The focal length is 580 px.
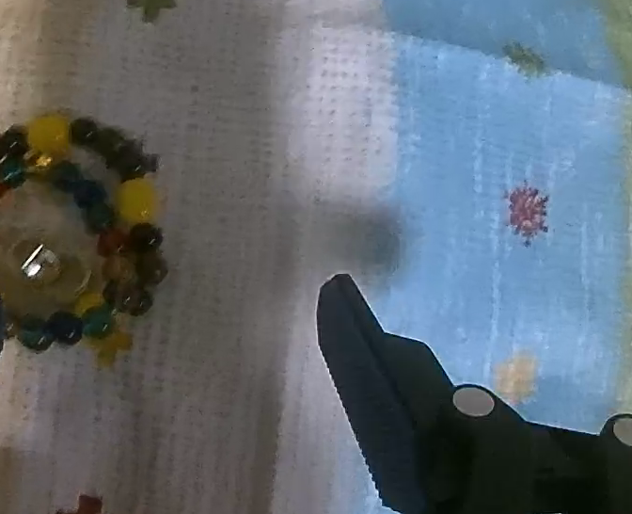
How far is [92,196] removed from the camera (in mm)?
166

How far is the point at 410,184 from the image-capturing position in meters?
0.189

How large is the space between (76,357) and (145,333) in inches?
0.85

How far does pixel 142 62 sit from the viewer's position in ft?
0.574

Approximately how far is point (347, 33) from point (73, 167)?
0.337 ft

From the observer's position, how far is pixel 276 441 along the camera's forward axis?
0.168m

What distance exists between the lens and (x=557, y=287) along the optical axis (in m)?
0.202

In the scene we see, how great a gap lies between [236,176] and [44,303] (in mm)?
70

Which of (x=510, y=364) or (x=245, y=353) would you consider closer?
(x=245, y=353)

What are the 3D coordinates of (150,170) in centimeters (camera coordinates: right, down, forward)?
(-5.1, -2.6, 17.1)

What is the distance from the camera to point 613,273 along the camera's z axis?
211 millimetres

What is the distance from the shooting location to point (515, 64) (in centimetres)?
20.9

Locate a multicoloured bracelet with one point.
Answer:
(45, 234)

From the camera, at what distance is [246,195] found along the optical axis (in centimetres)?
17.7

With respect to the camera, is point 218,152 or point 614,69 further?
point 614,69

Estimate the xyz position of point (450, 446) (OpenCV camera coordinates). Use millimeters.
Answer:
(20, 27, 77)

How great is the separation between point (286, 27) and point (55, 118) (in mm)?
83

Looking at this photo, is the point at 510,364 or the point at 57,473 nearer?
the point at 57,473
